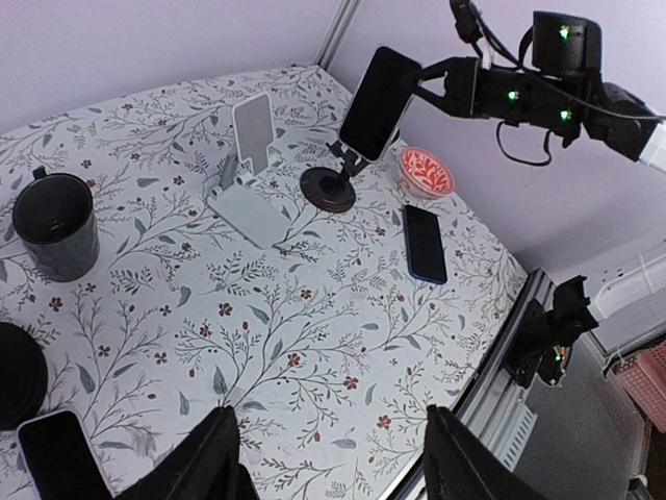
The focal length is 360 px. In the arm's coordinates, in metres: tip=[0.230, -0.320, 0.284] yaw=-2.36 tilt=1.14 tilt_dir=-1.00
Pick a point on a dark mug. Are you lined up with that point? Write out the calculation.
Dark mug: at (52, 216)
Going straight down, the gripper lands at: (217, 455)
Offset right in the image ≈ -0.237 m
Offset up in the image ≈ 0.203 m
Image right, in the arm's axes = (cos(yaw), sin(yaw)) = (cos(-2.36), sin(-2.36)) = (-0.710, -0.704)
Image up, in the arm's axes = (-sin(yaw), cos(yaw)) = (0.704, -0.710)
Move = offset right × image right + offset up × image up = -0.237 × (-0.710, -0.704) + 0.203 × (0.704, -0.710) = (0.311, 0.023) m
Target = tip + move = (0.230, -0.320) + (0.311, 0.023) = (0.541, -0.297) m
Distance to move = √(0.311² + 0.023²) = 0.312 m
Lined up (within 0.02 m)? 0.312 ≥ 0.02, so no
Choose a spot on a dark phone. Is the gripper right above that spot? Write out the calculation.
Dark phone: at (58, 457)
Going straight down, the gripper lands at: (217, 455)
Offset right in the image ≈ -0.153 m
Offset up in the image ≈ -0.037 m
Image right, in the arm's axes = (cos(yaw), sin(yaw)) = (cos(-2.36), sin(-2.36)) = (-0.710, -0.704)
Image up, in the arm's axes = (-sin(yaw), cos(yaw)) = (0.704, -0.710)
Move = offset right × image right + offset up × image up = -0.153 × (-0.710, -0.704) + (-0.037) × (0.704, -0.710) = (0.083, 0.134) m
Target = tip + move = (0.230, -0.320) + (0.083, 0.134) = (0.313, -0.186) m
Distance to move = √(0.083² + 0.134²) = 0.158 m
Lined up (within 0.02 m)? 0.158 ≥ 0.02, so no
